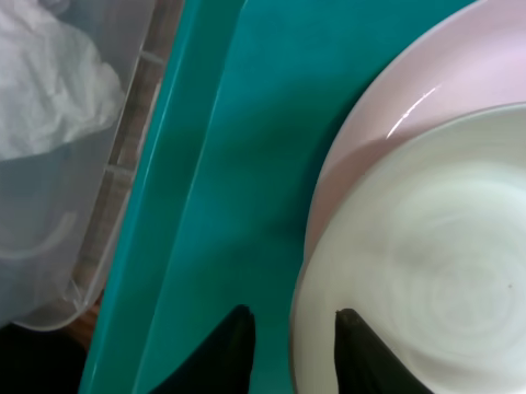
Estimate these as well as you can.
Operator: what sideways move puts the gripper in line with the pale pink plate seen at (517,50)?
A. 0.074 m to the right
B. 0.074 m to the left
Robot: A. 0.074 m to the right
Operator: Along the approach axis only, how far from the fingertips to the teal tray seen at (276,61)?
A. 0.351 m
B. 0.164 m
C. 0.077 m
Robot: C. 0.077 m
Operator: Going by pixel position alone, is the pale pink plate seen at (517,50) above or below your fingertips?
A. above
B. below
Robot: A. above
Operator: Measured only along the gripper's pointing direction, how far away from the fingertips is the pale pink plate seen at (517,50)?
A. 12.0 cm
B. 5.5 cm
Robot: B. 5.5 cm
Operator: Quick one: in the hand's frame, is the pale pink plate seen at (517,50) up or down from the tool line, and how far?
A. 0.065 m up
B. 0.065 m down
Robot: A. 0.065 m up
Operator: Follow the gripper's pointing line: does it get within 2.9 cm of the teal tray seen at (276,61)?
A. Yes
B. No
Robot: B. No
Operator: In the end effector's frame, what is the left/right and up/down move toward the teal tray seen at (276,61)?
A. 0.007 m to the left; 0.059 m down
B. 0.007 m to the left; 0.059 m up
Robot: B. 0.007 m to the left; 0.059 m up
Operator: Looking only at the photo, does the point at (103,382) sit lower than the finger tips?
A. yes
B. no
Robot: A. yes
